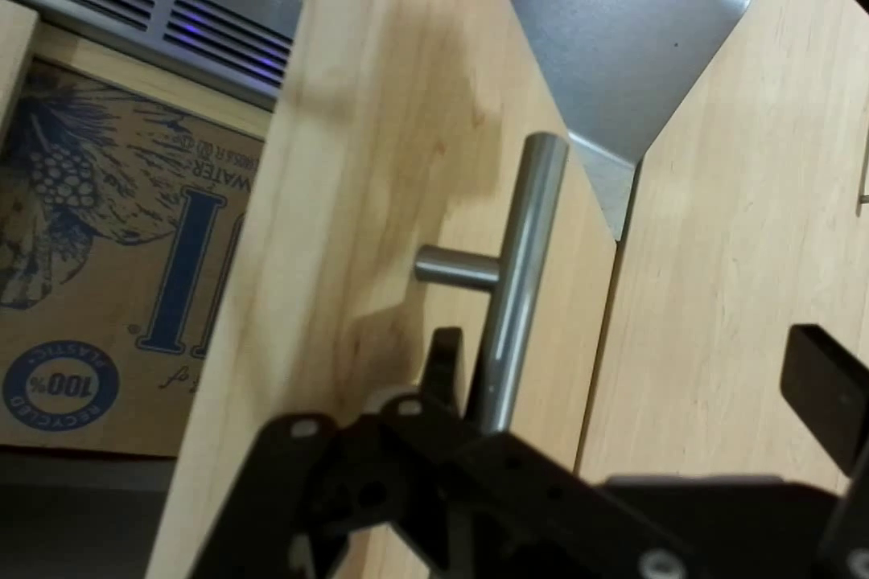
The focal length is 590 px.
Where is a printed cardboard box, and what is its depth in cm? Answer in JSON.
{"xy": [121, 266], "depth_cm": 29.5}
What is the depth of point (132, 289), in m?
0.298
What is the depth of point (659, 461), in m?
0.496
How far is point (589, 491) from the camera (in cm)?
8.6
